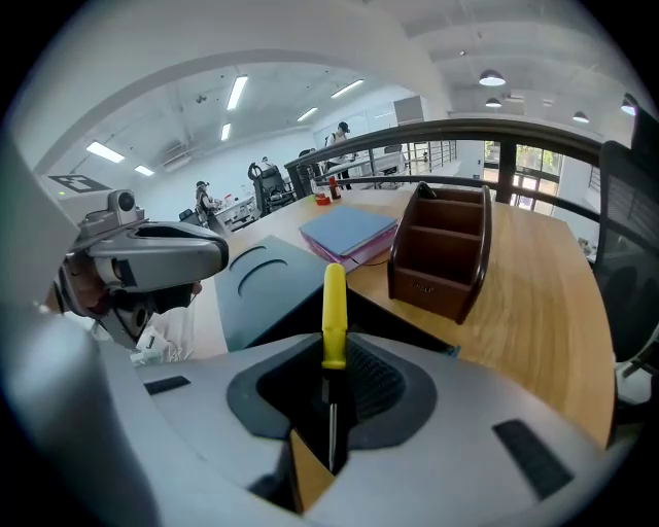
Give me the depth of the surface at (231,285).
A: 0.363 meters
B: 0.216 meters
B
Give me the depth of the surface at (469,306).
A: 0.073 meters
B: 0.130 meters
B
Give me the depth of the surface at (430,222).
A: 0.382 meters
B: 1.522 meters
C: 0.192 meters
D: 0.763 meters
C
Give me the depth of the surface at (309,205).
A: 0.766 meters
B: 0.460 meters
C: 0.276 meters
A
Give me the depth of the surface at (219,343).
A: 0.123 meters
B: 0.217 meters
B
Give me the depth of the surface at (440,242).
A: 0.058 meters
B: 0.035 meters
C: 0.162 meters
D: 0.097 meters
C
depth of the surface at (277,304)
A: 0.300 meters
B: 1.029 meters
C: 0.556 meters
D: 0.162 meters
D
